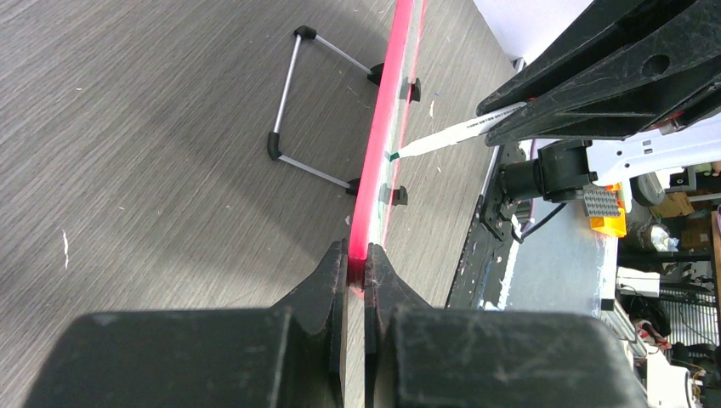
gap fingertips the marker	10.0 cm
the board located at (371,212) sideways correction	0.6 cm to the right
